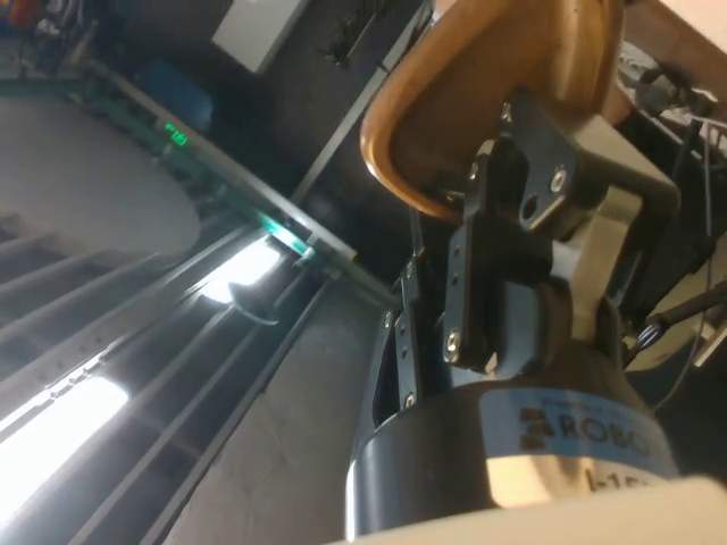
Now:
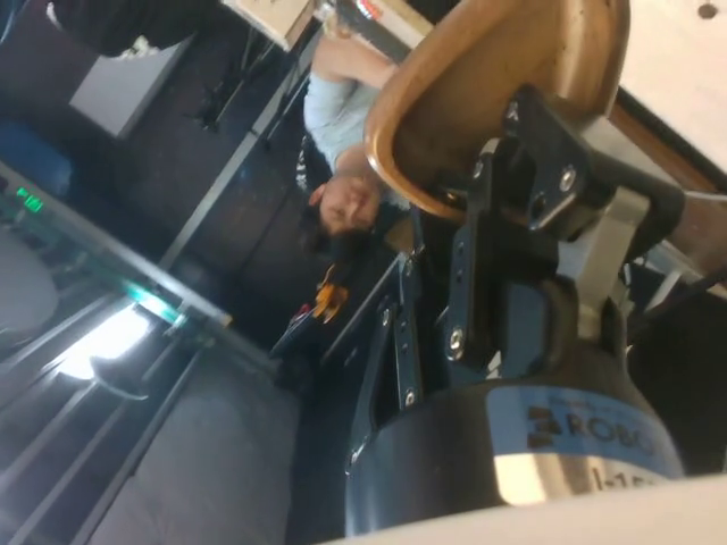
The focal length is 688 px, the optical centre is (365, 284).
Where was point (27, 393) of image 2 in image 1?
[173, 313]
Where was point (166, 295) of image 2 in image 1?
[296, 228]
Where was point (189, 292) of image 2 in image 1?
[317, 226]
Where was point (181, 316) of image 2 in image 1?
[309, 248]
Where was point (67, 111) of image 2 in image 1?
[209, 48]
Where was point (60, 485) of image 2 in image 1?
[199, 396]
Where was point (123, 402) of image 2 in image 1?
[256, 326]
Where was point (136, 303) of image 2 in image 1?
[270, 235]
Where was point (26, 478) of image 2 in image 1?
[170, 388]
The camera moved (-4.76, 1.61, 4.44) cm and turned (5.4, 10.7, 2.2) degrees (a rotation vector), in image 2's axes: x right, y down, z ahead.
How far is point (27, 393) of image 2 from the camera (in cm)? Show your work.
Same point in image 1: (173, 313)
Lens distortion: small
Without the rotation = (173, 313) rotated by (-5.4, -10.7, -2.2) degrees = (25, 394)
Parallax in x = 25 - 27 = -2 px, too small to triangulate
Estimated depth: about 279.2 cm
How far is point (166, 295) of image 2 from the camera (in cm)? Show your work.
Same point in image 1: (296, 228)
Lens distortion: small
Without the rotation = (296, 228) rotated by (-5.4, -10.7, -2.2) degrees = (162, 298)
Parallax in x = 162 - 166 = -4 px, too small to triangulate
Estimated depth: about 404.8 cm
